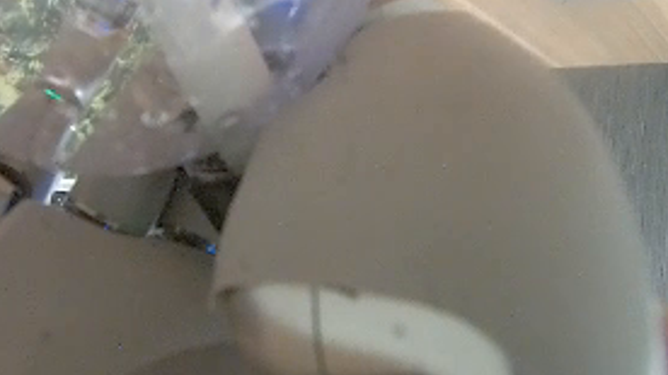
Is pixel (514, 1) set back farther from the camera than pixel (664, 134)? Answer: no
Estimate how far from the lens pixel (652, 187) is. Answer: 149cm
How much is the distance from pixel (565, 32) to pixel (664, 134)? Answer: 96cm
44cm: is pixel (565, 32) farther than that from the camera? Answer: yes
I'm wondering how far pixel (652, 187) is from pixel (514, 1). Answer: 105cm
